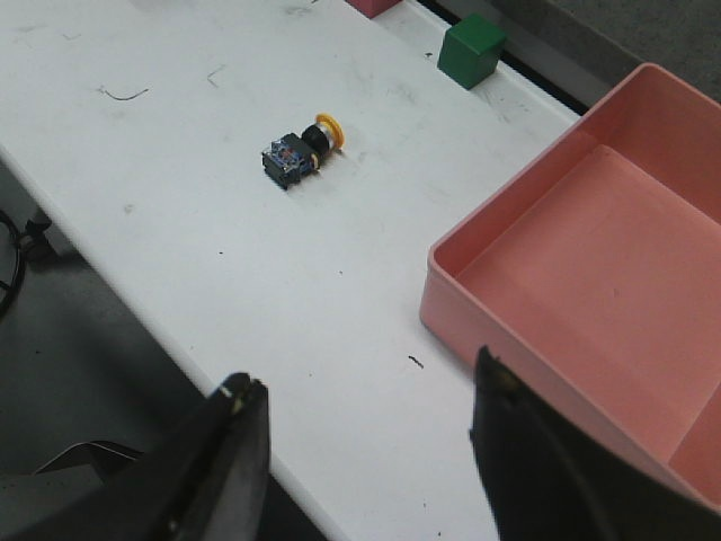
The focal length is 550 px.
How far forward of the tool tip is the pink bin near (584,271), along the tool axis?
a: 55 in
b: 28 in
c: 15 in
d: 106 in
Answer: c
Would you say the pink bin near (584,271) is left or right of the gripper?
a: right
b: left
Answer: a
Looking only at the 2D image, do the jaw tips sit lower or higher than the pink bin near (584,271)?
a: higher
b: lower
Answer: b
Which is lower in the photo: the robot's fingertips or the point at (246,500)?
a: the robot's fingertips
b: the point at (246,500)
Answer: b
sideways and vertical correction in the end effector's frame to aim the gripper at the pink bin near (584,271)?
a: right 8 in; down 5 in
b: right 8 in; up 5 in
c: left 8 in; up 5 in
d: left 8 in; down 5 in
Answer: a
